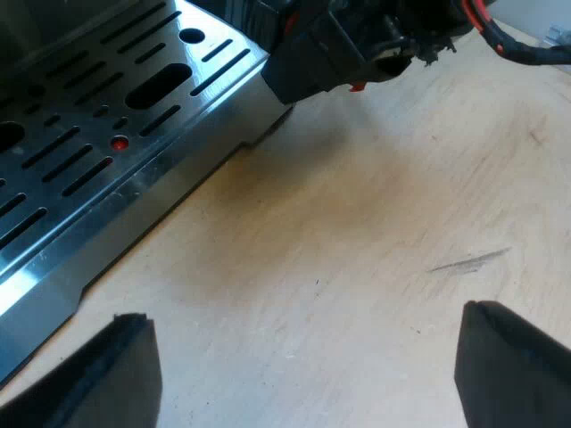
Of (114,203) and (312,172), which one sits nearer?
(114,203)

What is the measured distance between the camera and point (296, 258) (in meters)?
0.37

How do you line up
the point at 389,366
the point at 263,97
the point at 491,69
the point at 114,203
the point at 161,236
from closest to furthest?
the point at 114,203 → the point at 389,366 → the point at 161,236 → the point at 263,97 → the point at 491,69

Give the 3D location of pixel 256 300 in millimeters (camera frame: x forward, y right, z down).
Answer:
(345, -23, 47)

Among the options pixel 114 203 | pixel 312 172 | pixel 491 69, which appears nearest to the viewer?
pixel 114 203

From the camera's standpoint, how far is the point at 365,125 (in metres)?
0.46

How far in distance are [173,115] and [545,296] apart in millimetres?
283

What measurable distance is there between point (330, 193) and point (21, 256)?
215mm

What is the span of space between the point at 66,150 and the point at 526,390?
0.29 metres

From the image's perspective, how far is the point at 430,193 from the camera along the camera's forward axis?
423mm

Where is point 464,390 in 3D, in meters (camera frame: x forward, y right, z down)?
(0.117, 0.037, 0.035)

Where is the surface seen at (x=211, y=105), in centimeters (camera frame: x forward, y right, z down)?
(35.9, -5.4, -8.1)

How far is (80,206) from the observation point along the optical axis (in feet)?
0.98

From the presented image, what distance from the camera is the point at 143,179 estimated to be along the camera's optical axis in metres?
0.32

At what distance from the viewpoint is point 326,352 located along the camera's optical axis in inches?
13.08

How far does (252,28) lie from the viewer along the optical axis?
26.0cm

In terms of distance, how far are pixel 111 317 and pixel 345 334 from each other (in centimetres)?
14.3

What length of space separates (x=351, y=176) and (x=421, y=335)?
136 millimetres

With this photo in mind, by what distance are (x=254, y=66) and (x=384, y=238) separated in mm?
155

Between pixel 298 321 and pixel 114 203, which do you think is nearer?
pixel 114 203

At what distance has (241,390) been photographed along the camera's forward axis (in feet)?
1.02

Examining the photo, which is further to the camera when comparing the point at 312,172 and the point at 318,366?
the point at 312,172

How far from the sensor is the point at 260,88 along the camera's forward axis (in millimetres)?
385
